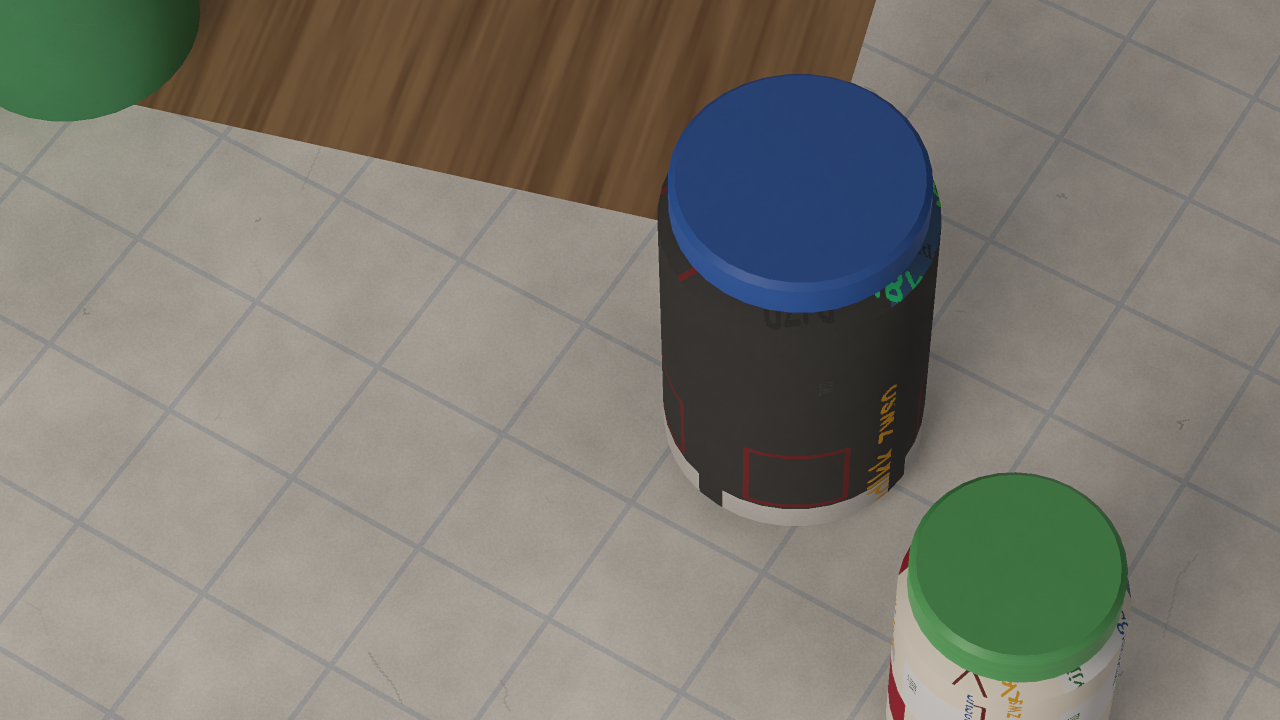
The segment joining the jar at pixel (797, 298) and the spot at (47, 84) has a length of 321 mm.
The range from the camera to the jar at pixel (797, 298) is 987 mm.
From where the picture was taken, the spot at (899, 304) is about 1004 mm away.
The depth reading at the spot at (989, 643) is 962 mm.
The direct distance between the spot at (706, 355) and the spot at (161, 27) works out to 264 mm.
